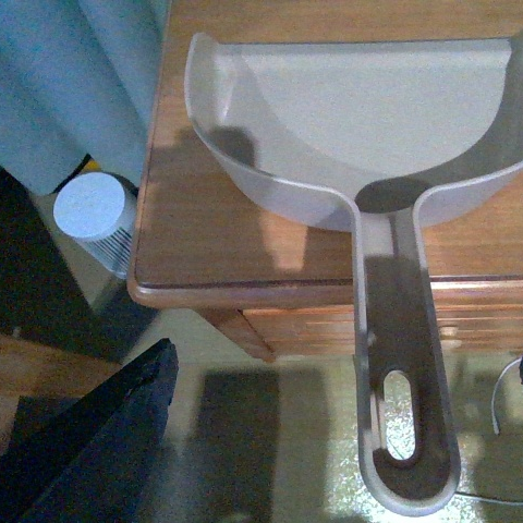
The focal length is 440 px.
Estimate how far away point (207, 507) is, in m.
0.667
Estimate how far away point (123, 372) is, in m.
0.085
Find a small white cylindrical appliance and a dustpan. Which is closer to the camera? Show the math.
Small white cylindrical appliance: at (94, 207), depth ≈ 64.5 cm
Dustpan: at (379, 141), depth ≈ 29.0 cm
Comparison: 29.0 < 64.5
Answer: dustpan
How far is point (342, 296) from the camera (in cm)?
26.2
